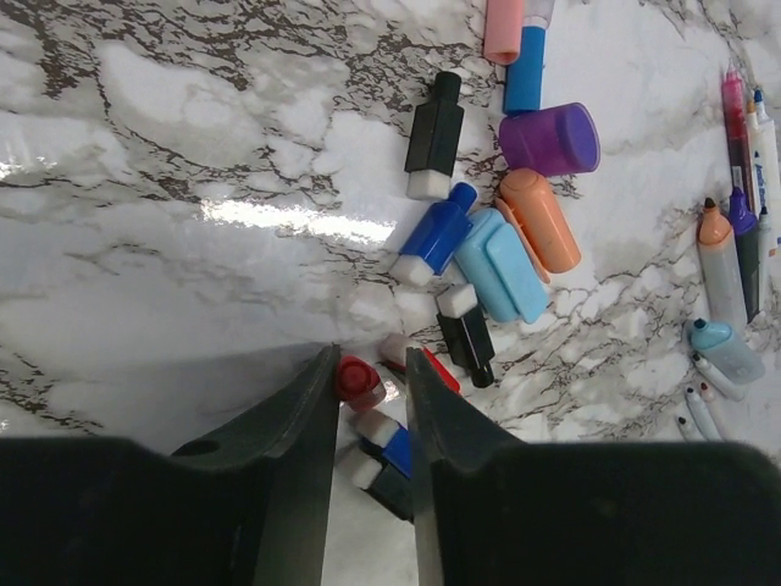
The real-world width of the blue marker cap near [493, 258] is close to 2 cm.
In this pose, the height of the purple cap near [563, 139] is 3 cm.
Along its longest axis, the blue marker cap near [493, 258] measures 4 cm.
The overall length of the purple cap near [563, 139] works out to 3 cm.
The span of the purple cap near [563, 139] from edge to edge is 2 cm.
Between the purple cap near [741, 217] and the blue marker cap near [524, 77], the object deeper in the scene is the purple cap.
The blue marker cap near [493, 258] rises 2 cm from the work surface.
